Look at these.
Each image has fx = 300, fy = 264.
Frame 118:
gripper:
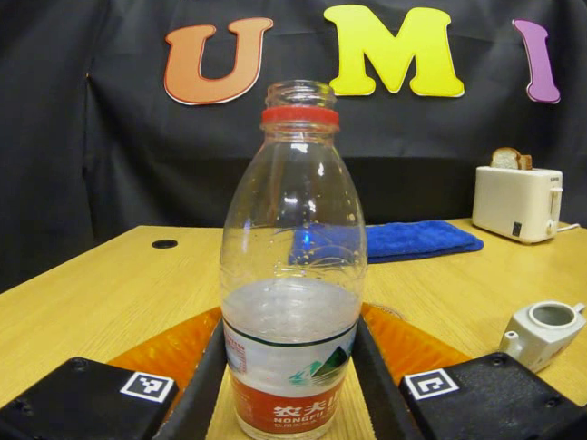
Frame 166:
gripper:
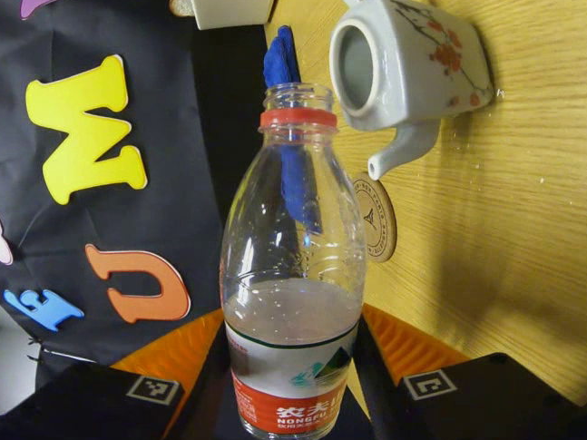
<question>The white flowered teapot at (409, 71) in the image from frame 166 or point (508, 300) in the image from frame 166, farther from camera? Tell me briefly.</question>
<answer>Point (508, 300) in the image from frame 166 lies farther out.</answer>
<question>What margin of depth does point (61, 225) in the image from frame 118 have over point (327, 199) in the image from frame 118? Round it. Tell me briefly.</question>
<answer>It's 45 cm farther away.</answer>
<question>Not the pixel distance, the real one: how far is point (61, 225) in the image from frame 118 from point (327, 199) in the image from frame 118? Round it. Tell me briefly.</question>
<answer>approx 74 cm</answer>
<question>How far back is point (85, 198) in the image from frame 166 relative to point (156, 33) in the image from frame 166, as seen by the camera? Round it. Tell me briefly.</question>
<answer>13 cm, approximately.</answer>
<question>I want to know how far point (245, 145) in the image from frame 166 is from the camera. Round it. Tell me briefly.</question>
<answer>Maybe 59 cm.</answer>
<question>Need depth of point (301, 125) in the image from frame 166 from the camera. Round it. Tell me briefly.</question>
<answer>It's 9 cm away.</answer>
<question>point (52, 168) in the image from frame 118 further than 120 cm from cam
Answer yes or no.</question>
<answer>No.</answer>
